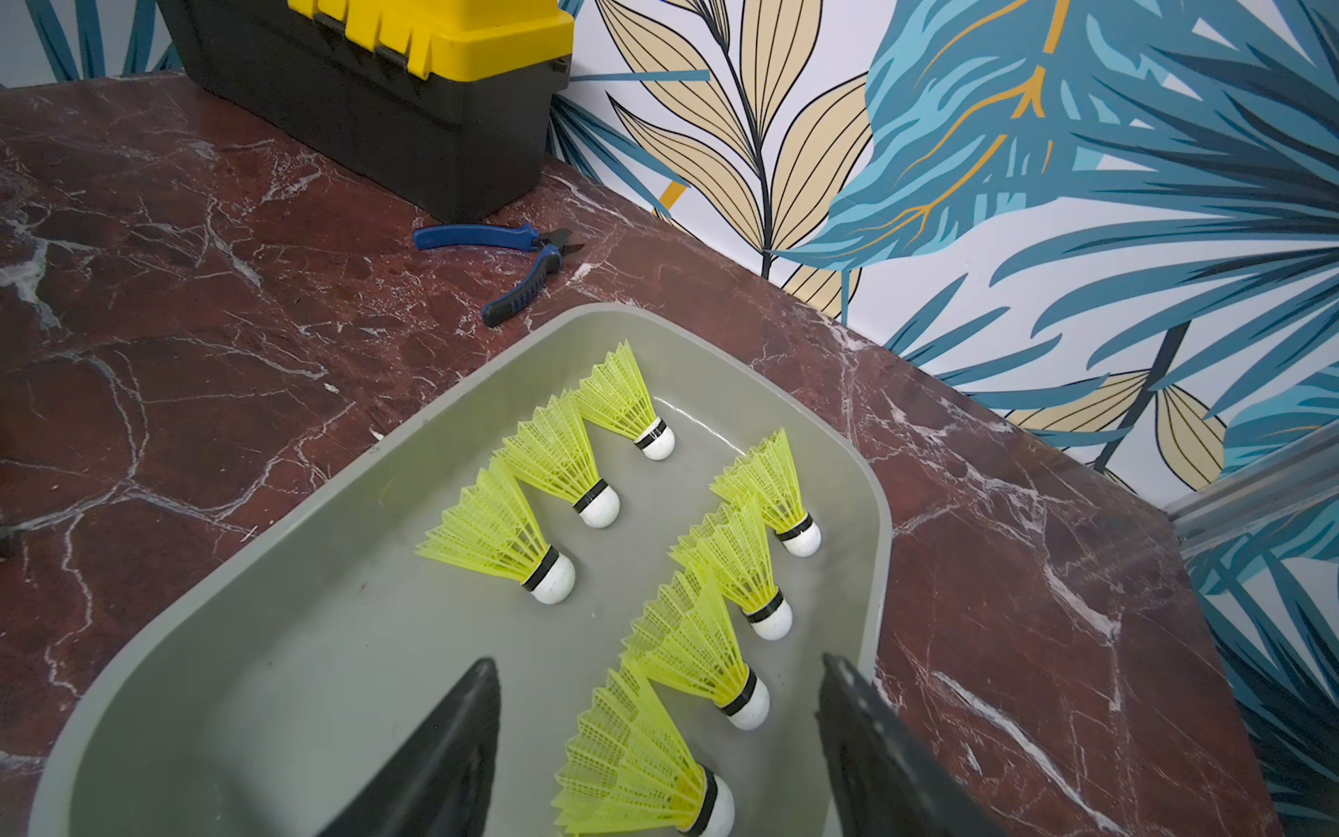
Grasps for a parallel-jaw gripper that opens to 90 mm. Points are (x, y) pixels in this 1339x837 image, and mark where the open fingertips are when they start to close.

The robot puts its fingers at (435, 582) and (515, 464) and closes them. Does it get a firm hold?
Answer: Yes

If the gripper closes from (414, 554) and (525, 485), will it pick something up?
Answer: Yes

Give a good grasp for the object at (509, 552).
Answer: [[434, 590], [541, 488]]

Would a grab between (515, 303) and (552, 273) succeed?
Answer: No

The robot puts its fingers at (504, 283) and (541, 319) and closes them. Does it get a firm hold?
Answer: Yes

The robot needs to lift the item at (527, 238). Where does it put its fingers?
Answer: [[524, 263], [570, 270]]

